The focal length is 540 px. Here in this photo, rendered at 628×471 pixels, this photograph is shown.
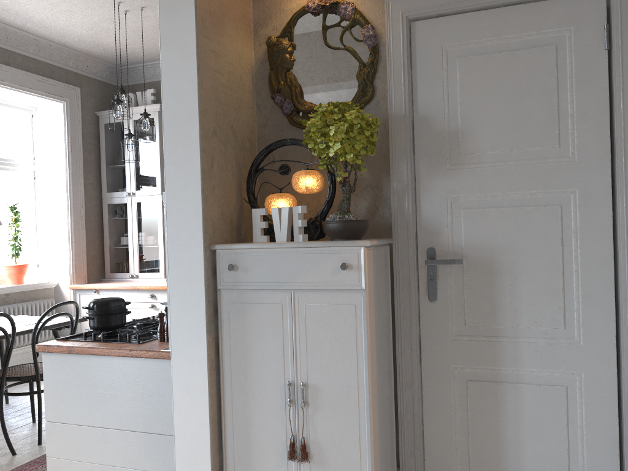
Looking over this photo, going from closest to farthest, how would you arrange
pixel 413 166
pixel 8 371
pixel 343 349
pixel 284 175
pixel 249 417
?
1. pixel 343 349
2. pixel 249 417
3. pixel 413 166
4. pixel 284 175
5. pixel 8 371

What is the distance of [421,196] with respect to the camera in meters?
2.29

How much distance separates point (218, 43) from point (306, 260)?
1006 mm

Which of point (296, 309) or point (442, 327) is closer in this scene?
point (296, 309)

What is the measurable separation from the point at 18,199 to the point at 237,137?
892 cm

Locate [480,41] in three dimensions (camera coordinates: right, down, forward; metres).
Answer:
(0.58, -0.79, 2.20)

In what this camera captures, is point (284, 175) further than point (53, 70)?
No

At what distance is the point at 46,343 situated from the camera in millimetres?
2507

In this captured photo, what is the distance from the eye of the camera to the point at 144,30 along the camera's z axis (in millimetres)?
5186

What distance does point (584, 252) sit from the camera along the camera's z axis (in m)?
2.09

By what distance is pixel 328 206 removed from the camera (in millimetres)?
2269

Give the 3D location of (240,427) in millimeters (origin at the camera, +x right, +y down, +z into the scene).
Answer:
(-386, 761, 2151)

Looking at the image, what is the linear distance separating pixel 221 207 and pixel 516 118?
125cm

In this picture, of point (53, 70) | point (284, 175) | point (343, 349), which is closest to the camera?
point (343, 349)

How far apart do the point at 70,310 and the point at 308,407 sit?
4558 millimetres

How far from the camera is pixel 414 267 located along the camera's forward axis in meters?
2.28

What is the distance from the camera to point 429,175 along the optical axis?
2272mm

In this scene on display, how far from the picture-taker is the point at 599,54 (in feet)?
6.74

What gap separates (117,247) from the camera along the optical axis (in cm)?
606

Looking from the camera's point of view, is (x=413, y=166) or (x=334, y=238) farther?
(x=413, y=166)

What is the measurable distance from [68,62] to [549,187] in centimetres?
544

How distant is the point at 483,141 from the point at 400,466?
1398mm

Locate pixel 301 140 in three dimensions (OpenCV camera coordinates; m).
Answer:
(-0.15, -0.40, 2.30)
